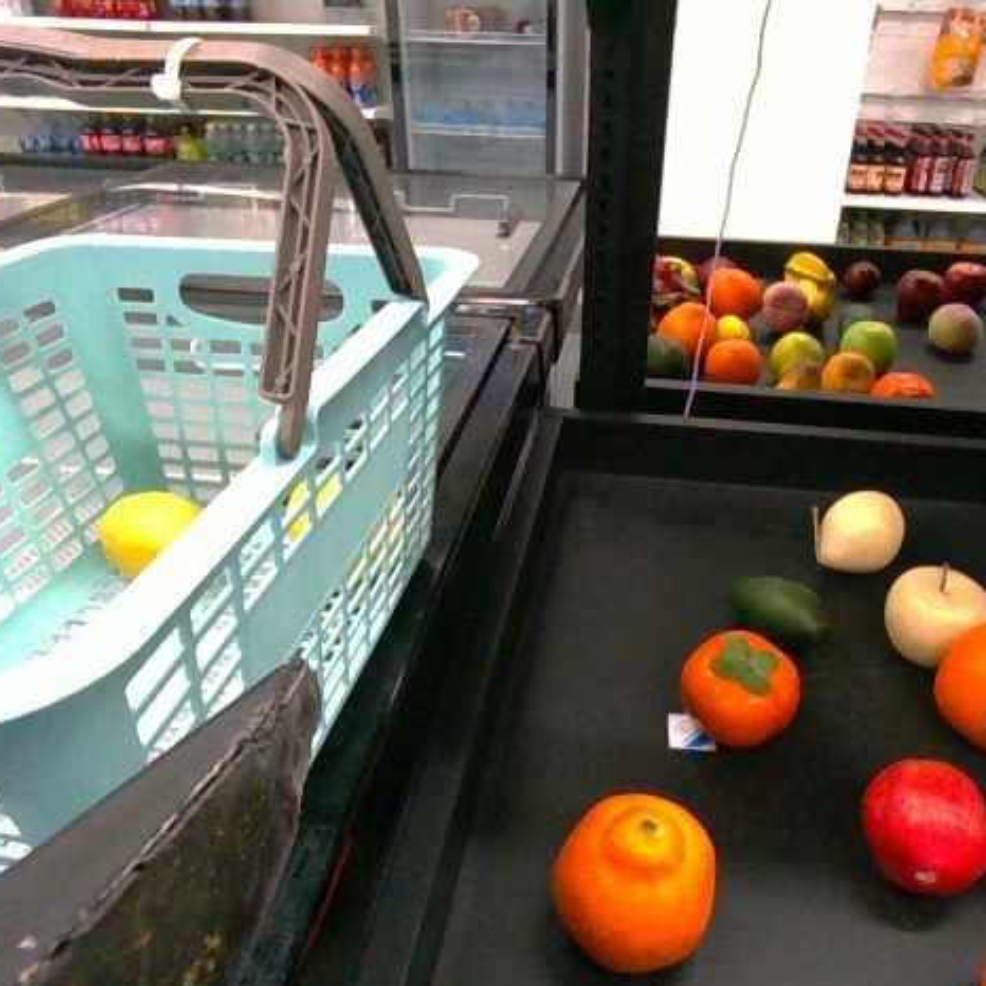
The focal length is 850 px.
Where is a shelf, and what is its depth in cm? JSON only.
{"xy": [580, 699], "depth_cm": 66.4}
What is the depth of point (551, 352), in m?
0.985
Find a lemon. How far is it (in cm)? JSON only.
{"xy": [144, 532], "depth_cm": 49.0}
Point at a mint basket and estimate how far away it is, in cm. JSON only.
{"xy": [32, 676], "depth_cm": 18.6}
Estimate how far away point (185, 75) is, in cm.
28.0
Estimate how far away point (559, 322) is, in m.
1.037
